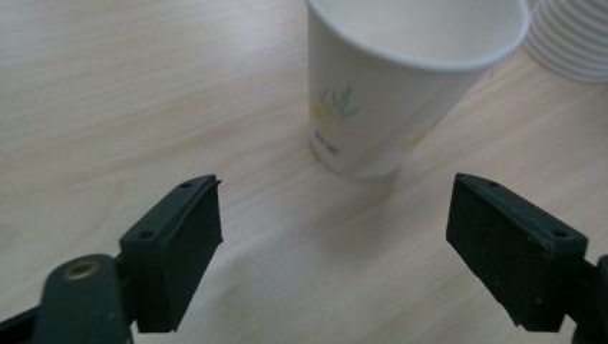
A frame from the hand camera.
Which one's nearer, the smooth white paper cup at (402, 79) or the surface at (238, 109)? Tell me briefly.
The smooth white paper cup at (402, 79), I think.
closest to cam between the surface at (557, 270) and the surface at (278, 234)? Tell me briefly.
It's the surface at (557, 270).
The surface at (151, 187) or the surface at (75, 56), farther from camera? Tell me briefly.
The surface at (75, 56), by depth.
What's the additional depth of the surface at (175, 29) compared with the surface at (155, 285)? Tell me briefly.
Estimated 13.3 centimeters.
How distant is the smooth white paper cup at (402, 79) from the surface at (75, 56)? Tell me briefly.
Best guess: 18.7 centimeters.
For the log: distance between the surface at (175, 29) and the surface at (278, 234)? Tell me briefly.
Close to 15.1 centimeters.
